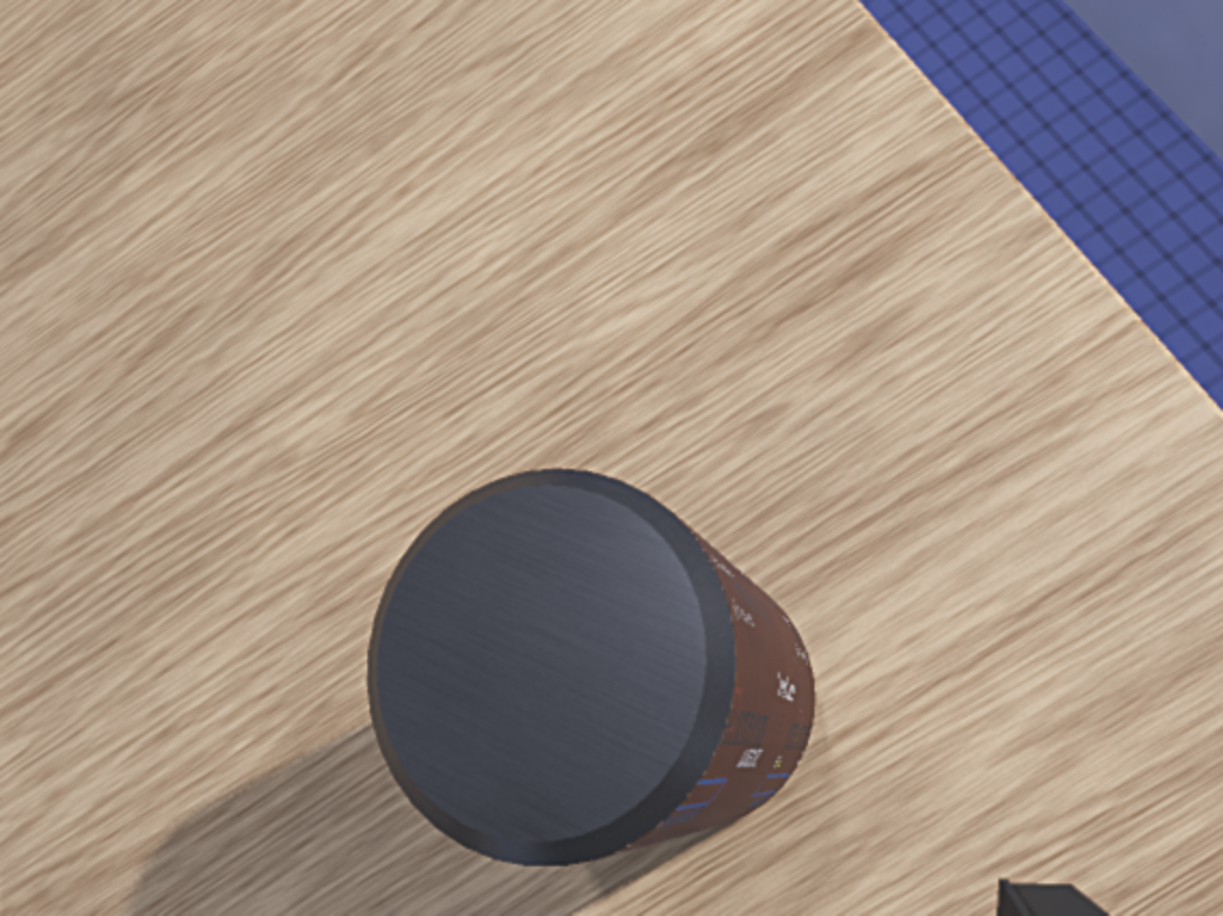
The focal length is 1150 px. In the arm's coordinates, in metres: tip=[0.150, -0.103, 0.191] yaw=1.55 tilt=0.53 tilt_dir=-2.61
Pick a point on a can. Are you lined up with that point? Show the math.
Can: at (580, 675)
Where the gripper would land: (758, 821)
Error right in the image ≈ -0.010 m
Error up in the image ≈ 0.028 m
Image right, in the arm's axes = (cos(yaw), sin(yaw)) = (cos(1.55), sin(1.55)) = (0.021, 1.000)
Image up, in the arm's axes = (-sin(yaw), cos(yaw)) = (-1.000, 0.021)
Move = error right · image right + error up · image up = -0.010 · (0.021, 1.000) + 0.028 · (-1.000, 0.021) = (-0.028, -0.009) m
Target = tip + move = (0.150, -0.103) + (-0.028, -0.009) = (0.122, -0.112) m
Length of the move = √((-0.028)² + (-0.009)²) = 0.029 m
Lined up (within 0.02 m)? 0.029 ≥ 0.02, so no
